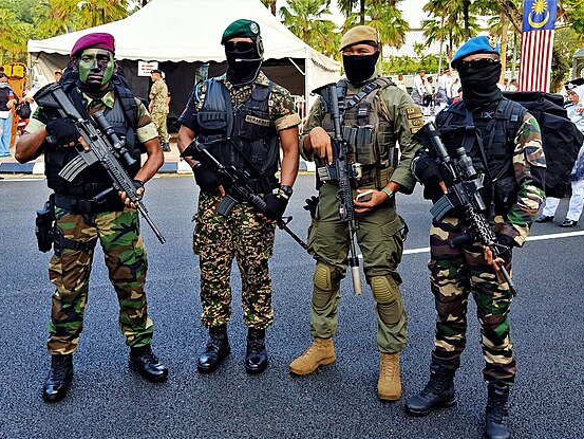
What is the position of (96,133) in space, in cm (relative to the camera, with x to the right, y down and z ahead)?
(-96, -42, 296)

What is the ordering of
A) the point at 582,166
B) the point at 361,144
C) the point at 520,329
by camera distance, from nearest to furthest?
1. the point at 361,144
2. the point at 520,329
3. the point at 582,166

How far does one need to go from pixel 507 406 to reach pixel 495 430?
268mm

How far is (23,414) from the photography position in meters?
2.93

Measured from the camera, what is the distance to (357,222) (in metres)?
3.21

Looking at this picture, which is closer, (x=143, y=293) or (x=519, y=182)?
(x=519, y=182)

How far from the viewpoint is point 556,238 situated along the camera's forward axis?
6.73 metres

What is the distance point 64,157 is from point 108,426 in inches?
51.8

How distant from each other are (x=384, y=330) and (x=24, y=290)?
3.04 m

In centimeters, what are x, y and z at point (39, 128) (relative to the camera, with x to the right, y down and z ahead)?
(-124, -45, 297)

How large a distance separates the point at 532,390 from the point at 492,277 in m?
0.89

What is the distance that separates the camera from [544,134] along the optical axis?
9.36 ft

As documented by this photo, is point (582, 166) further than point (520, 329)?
Yes

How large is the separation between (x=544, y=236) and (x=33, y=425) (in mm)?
5727

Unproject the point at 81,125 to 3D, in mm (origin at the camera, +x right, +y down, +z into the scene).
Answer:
(-1016, -455, 2924)

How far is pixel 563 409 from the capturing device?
3.04 m

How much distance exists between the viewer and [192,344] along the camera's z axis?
3.79 metres

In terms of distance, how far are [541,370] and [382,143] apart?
63.7 inches

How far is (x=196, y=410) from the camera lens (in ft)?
9.85

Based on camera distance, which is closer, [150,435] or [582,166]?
[150,435]

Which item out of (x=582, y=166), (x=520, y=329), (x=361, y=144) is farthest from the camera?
(x=582, y=166)

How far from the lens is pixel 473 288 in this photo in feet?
9.30

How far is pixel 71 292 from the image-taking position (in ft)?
10.2
